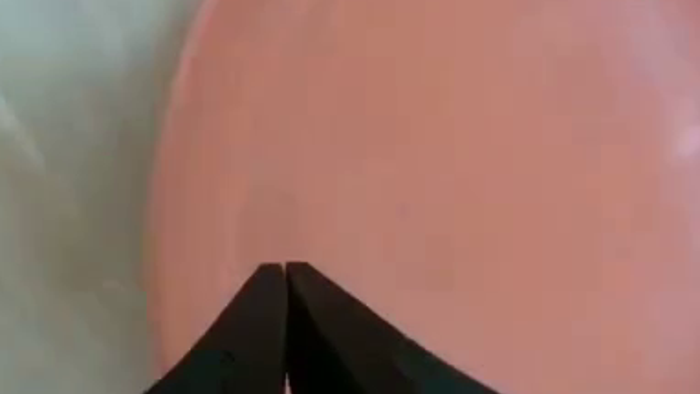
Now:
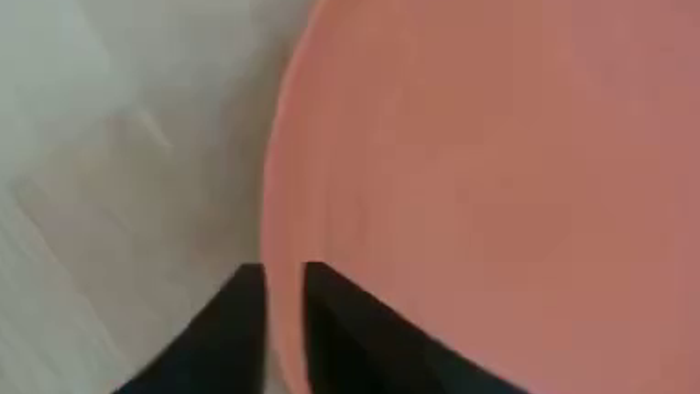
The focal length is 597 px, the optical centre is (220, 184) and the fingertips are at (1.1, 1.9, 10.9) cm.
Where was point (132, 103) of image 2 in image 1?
out of view
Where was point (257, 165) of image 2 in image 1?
[143, 167]
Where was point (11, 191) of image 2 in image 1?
out of view
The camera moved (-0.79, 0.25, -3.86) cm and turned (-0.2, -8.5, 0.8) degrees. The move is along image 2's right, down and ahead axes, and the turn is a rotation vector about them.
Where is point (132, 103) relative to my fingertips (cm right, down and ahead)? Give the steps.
Match in image 1: out of view, so can't triangulate
Depth by eye ≈ 17.6 cm
Right of the camera = (x - centre x) · depth / focal length = (132 - 220) · 17.6 / 597 = -2.6 cm
Down from the camera = (y - centre y) · depth / focal length = (103 - 184) · 17.6 / 597 = -2.4 cm
Offset = (right, down, depth) - fingertips = (-2.6, -2.4, 17.6) - (1.1, 1.9, 10.9) = (-3.7, -4.3, 6.7) cm
Between the fingers? no
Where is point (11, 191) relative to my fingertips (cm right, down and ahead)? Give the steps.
Match in image 1: out of view, so can't triangulate
Depth by eye ≈ 17.2 cm
Right of the camera = (x - centre x) · depth / focal length = (11 - 220) · 17.2 / 597 = -6.0 cm
Down from the camera = (y - centre y) · depth / focal length = (191 - 184) · 17.2 / 597 = 0.2 cm
Offset = (right, down, depth) - fingertips = (-6.0, 0.2, 17.2) - (1.1, 1.9, 10.9) = (-7.1, -1.7, 6.3) cm
Between the fingers? no
